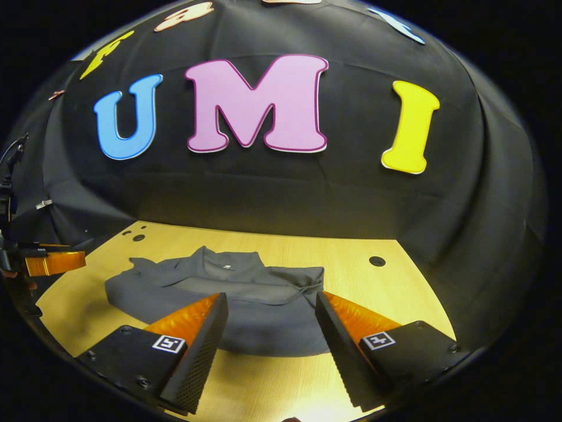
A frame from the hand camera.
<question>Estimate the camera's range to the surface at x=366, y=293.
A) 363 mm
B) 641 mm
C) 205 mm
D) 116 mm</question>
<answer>A</answer>
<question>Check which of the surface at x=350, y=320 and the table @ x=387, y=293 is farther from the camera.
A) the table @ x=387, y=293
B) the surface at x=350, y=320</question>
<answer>A</answer>
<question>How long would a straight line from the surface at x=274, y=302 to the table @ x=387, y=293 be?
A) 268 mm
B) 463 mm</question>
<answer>A</answer>
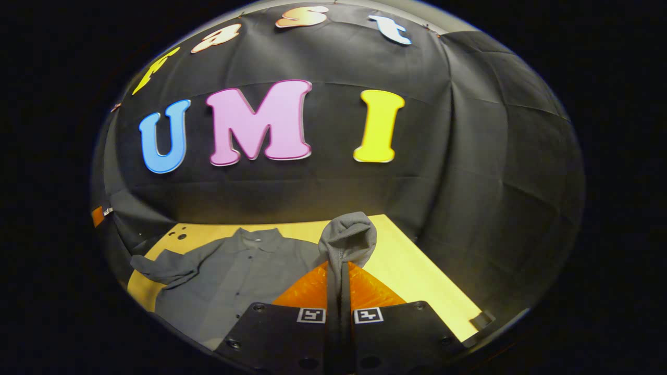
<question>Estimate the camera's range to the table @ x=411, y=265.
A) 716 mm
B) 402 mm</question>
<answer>B</answer>
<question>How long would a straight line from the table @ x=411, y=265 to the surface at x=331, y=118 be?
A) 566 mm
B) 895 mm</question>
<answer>A</answer>
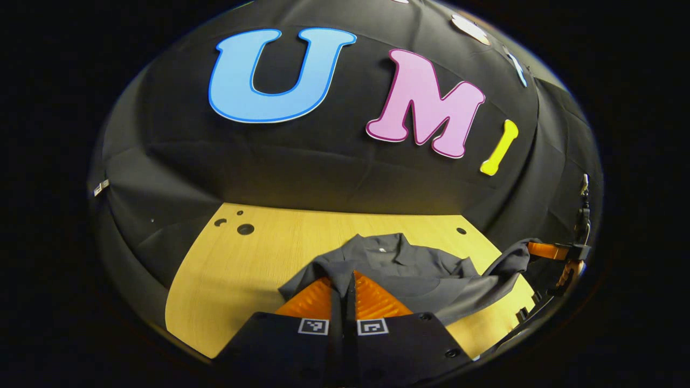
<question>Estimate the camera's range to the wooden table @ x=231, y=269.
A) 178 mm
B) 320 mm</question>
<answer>B</answer>
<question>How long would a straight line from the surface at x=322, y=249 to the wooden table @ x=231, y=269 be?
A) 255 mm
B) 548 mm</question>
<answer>A</answer>
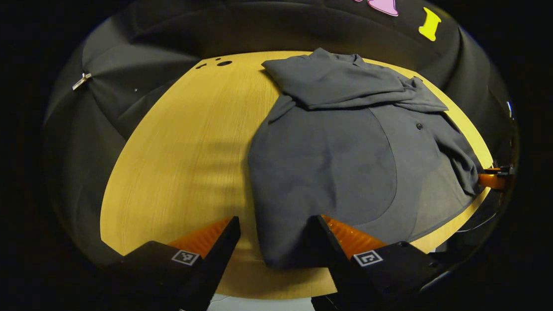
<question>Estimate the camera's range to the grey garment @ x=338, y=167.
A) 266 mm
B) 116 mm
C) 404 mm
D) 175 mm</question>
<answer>D</answer>
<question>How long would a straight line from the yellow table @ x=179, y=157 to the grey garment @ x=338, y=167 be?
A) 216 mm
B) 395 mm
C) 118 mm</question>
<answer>A</answer>
